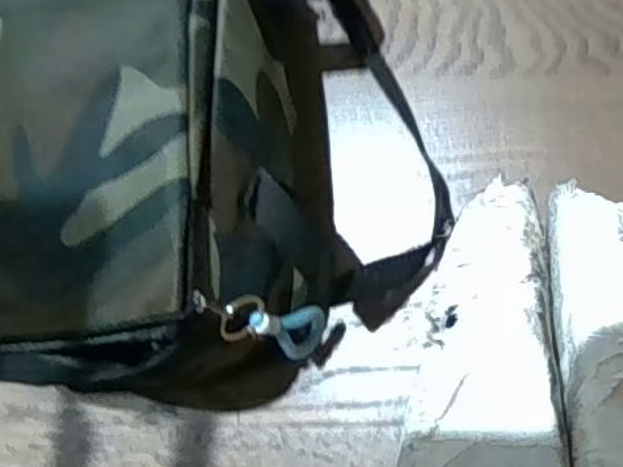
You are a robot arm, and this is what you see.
**how far away is point 118,375 from the camera in this shot
No need to be exact.**
475 mm

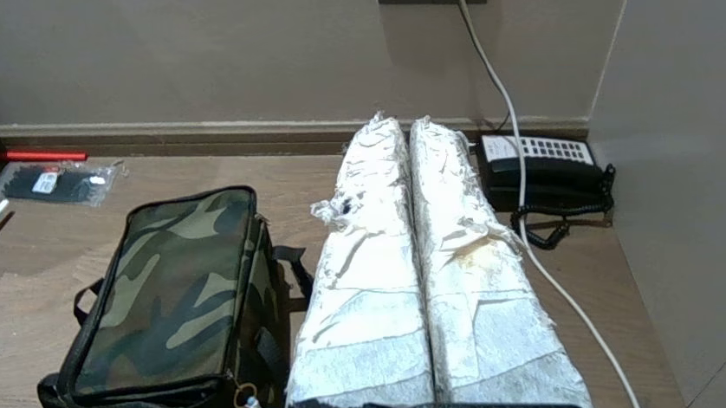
**how far away is point 398,100 from the camera in this shot
No need to be exact.**
1025 mm

